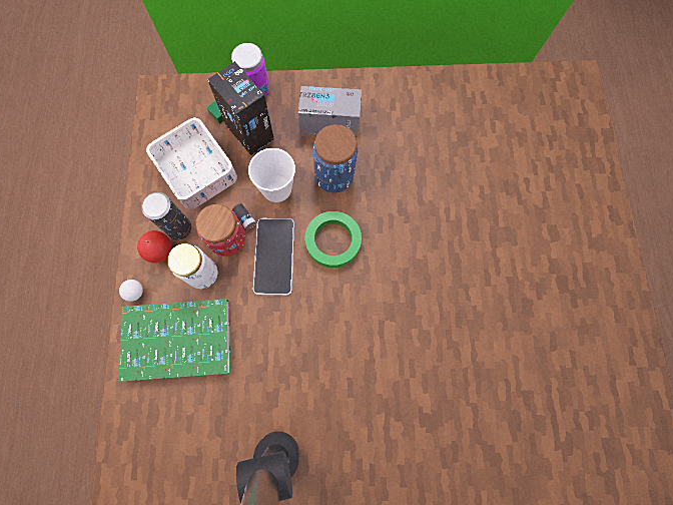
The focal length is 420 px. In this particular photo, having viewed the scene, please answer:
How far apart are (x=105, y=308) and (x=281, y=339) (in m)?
1.085

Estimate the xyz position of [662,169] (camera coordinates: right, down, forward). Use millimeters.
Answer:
(1308, -334, 1787)

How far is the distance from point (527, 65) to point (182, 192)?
32.81 inches

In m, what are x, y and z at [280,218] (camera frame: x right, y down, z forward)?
(-0.120, -0.070, 0.869)

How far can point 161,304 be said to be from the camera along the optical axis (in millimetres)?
798

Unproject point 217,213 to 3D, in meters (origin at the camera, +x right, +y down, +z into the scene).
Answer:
(-0.225, -0.072, 0.771)

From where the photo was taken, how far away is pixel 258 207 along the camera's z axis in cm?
88.2

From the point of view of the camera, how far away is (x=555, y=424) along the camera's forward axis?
790mm

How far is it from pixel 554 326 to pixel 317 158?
0.556 meters

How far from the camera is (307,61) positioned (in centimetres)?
125.7

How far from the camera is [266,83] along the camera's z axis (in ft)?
3.017

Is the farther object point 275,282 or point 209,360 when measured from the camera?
point 275,282

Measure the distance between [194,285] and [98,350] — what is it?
100.7 centimetres

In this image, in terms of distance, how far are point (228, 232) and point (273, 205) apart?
0.152 meters

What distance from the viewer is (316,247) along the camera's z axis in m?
0.838

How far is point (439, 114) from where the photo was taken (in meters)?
0.955

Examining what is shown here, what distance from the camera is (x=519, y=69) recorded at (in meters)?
0.992

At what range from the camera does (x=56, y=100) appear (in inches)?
70.56

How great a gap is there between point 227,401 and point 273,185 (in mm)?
445
